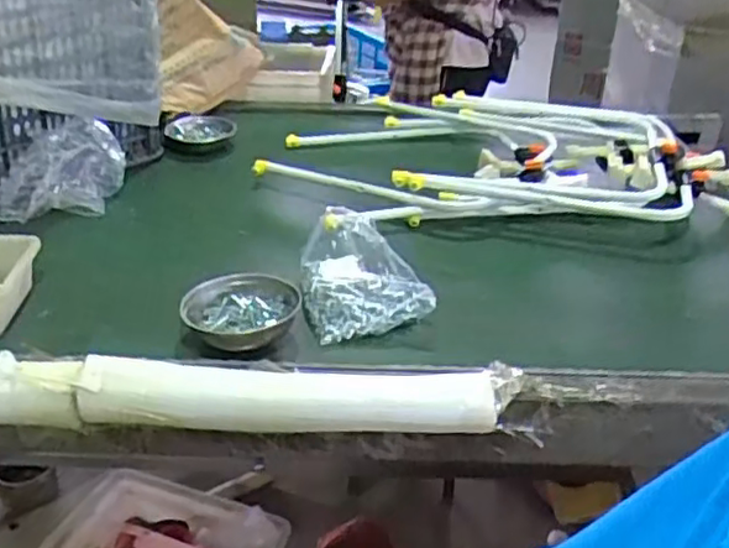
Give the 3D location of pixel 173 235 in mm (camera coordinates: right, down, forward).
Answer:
(-330, -66, 1319)

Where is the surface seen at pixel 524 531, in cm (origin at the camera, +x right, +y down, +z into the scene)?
(38.9, 62.5, 185.8)

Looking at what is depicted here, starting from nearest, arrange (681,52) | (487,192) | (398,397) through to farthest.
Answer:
1. (398,397)
2. (487,192)
3. (681,52)

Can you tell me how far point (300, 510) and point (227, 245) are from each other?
0.972 meters

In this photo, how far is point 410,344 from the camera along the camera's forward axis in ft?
3.455

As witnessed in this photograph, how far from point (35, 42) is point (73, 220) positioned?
29.3 centimetres

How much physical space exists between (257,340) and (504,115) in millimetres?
953

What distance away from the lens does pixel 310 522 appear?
6.589 ft

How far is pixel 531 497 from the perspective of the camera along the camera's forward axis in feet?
6.079

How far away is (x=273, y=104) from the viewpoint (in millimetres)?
2025

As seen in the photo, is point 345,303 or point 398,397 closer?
point 398,397

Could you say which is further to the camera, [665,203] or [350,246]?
[665,203]

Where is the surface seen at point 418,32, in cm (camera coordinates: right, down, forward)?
(17.4, -77.9, 247.9)

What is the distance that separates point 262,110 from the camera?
197.6 centimetres

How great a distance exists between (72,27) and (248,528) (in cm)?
108.6

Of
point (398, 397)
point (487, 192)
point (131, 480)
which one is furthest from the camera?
point (131, 480)

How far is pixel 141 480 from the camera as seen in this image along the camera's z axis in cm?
187.8

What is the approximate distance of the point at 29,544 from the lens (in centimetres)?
183.9

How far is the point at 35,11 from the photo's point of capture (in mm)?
1184

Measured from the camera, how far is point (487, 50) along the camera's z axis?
2686 millimetres

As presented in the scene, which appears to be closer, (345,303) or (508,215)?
(345,303)

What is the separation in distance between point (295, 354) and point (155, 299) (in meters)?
0.306

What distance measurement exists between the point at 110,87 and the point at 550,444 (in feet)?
3.276
